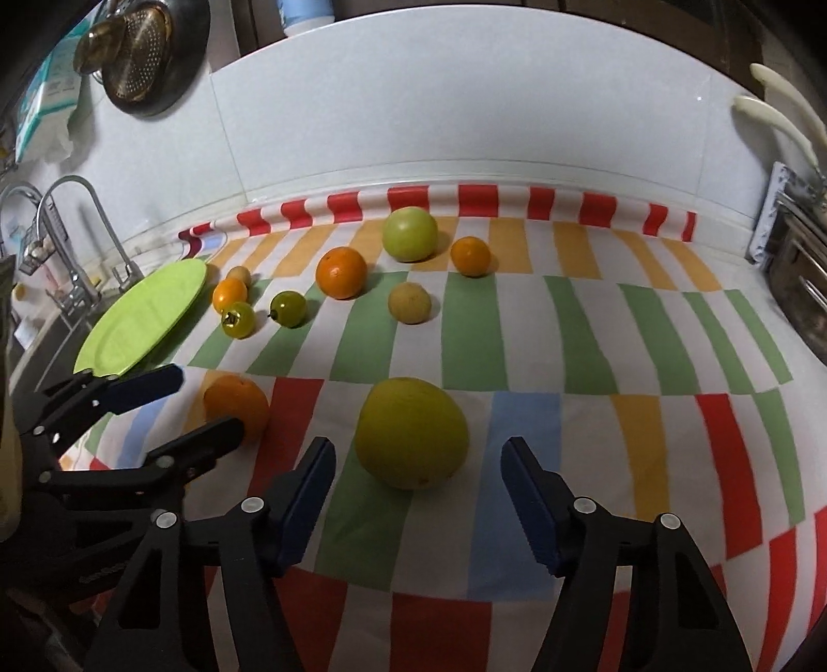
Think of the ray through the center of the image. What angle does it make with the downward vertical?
45°
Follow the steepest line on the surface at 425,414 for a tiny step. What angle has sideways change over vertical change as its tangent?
71°
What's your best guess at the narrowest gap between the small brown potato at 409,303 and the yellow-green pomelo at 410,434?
3 inches
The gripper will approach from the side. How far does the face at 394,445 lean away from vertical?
54°
